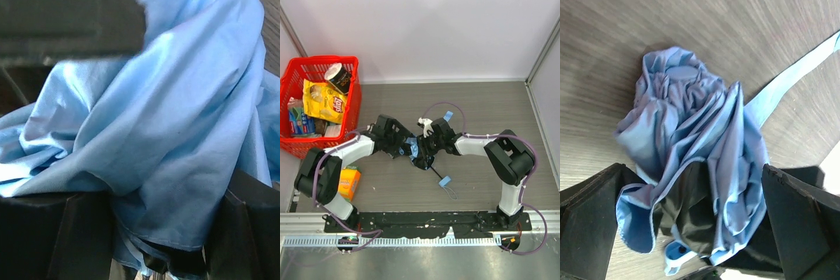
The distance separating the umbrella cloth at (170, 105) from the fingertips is 61mm.
